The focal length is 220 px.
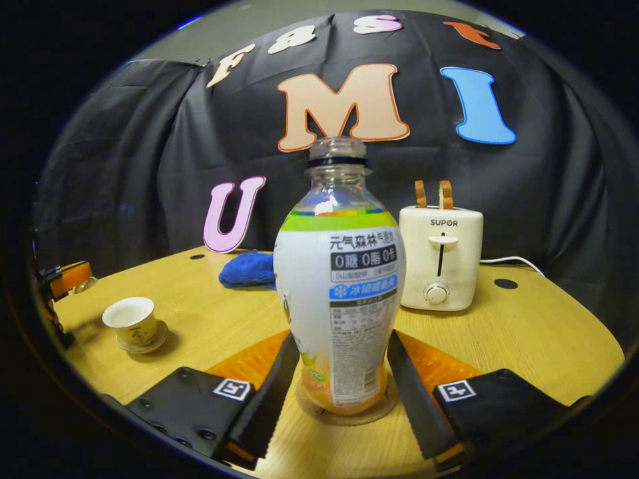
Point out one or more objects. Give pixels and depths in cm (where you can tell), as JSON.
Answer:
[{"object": "wooden bench", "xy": [522, 339]}, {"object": "open teacup", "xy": [130, 320]}, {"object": "coaster", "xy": [346, 414]}, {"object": "white toaster", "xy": [441, 255], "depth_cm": 24.9}, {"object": "water bottle", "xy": [338, 300]}]

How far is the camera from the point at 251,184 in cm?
78.6

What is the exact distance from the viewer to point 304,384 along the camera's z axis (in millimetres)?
123

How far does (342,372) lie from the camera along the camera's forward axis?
0.316ft

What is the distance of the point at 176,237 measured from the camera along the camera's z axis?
92.3 centimetres

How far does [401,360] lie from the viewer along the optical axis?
0.10 m

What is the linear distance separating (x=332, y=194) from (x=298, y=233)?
26mm

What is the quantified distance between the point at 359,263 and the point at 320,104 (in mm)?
697

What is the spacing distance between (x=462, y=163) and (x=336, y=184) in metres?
0.59

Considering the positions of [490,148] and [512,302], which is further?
[490,148]

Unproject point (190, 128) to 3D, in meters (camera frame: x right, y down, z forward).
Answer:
(-0.735, -0.682, 0.850)

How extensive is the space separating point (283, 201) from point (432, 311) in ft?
2.05

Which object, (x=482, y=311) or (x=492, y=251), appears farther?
(x=492, y=251)

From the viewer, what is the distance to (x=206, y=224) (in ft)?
2.85

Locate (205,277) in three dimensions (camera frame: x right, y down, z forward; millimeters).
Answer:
(-306, 111, 501)

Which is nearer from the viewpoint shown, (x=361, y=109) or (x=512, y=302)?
(x=512, y=302)

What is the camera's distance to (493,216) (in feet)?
1.52

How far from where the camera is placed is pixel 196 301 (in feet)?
1.18
